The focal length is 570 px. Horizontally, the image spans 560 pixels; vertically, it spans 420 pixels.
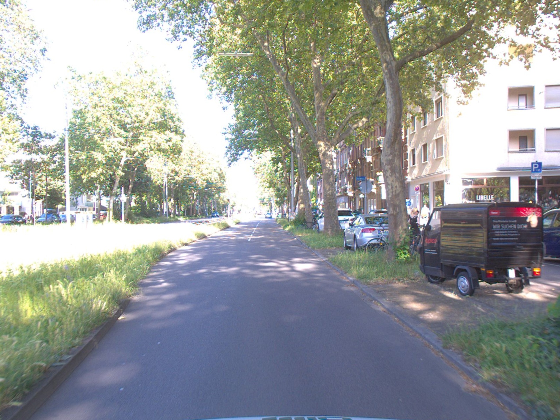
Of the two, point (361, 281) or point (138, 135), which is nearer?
point (361, 281)

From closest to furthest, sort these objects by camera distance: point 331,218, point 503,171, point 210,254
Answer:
point 210,254 < point 331,218 < point 503,171

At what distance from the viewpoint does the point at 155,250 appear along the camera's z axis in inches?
716

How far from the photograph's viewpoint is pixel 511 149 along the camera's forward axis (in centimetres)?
4147

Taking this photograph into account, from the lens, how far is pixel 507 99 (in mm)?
40210

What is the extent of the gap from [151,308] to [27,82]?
47398mm

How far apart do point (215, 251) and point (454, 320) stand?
50.1 feet

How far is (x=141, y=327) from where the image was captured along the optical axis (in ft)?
24.3

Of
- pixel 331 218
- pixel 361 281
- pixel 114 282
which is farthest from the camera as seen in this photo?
pixel 331 218

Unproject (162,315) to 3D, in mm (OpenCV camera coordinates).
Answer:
(-1717, 1467, 8267)

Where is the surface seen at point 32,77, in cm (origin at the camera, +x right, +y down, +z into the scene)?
(-2242, -1144, 5088)

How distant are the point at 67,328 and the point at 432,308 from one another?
510 cm

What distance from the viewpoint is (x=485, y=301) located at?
8717 mm

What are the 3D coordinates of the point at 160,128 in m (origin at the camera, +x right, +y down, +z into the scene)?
(-14.88, -9.60, 70.20)

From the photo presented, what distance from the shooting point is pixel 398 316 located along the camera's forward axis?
8.28m

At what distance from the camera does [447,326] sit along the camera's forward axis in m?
6.72

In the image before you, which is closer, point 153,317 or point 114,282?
point 153,317

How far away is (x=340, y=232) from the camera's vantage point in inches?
1084

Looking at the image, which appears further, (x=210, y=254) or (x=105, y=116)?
(x=105, y=116)

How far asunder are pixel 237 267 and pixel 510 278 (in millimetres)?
8341

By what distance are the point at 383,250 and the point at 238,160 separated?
2047 inches

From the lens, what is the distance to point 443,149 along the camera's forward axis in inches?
1674

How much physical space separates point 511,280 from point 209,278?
6.43 meters
